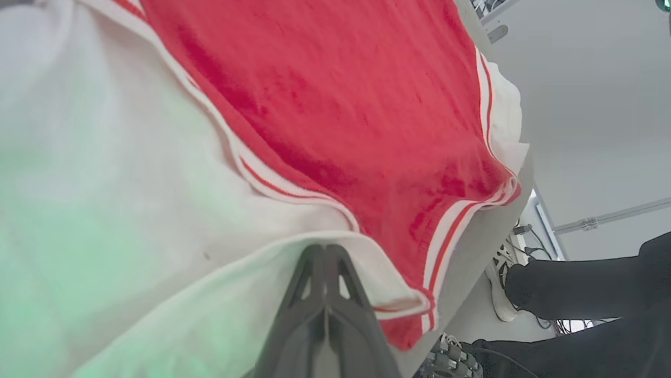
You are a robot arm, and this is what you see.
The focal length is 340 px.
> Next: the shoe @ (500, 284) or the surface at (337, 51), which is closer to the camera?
surface at (337, 51)
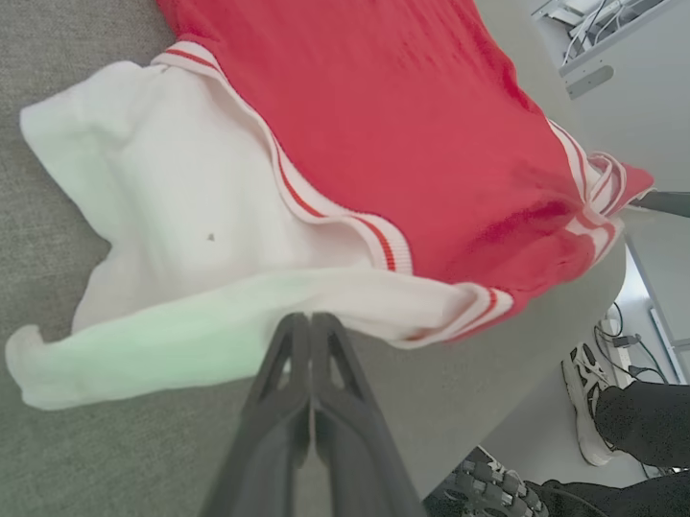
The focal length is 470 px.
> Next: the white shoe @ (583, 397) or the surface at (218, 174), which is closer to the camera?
surface at (218, 174)
